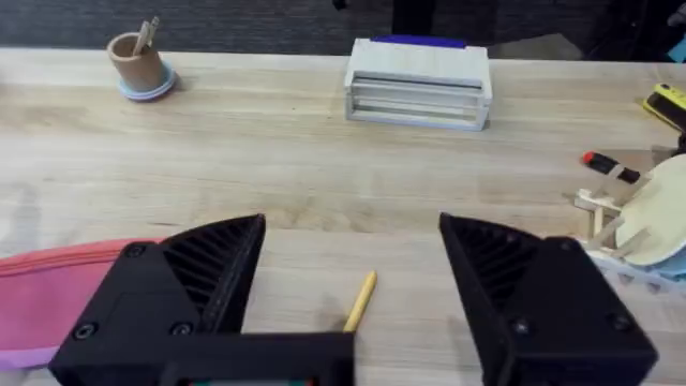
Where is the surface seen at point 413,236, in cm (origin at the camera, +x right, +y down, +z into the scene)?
(7.2, 5.4, 43.4)

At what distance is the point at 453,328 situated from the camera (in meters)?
0.376

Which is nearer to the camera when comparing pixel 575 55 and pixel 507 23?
pixel 575 55

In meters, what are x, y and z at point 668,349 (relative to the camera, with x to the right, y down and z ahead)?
(0.295, 0.149, 0.361)

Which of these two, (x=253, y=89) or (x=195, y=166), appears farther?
(x=253, y=89)

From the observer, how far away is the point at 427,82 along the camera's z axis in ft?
1.671

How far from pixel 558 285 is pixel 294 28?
190.4 centimetres

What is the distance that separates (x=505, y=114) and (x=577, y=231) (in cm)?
18.7

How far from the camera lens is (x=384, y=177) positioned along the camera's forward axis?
48.1 cm

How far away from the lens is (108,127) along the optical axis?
0.540m

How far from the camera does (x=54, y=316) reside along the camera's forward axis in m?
0.326

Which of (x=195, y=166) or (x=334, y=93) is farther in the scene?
(x=334, y=93)

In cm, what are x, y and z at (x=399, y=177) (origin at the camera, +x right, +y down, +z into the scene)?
(6.3, -1.3, 48.1)

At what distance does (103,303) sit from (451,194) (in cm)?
40.0

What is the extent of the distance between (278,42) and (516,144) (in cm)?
150.4

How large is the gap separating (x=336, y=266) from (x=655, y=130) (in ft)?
1.511

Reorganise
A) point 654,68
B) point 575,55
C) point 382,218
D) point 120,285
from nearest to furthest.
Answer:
1. point 120,285
2. point 382,218
3. point 654,68
4. point 575,55

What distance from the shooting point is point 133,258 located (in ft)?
0.447

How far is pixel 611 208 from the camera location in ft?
1.413

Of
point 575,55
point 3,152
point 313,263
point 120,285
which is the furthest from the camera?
point 575,55

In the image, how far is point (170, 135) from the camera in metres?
0.529

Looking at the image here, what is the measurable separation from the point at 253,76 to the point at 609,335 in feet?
1.887

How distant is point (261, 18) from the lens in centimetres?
188.1
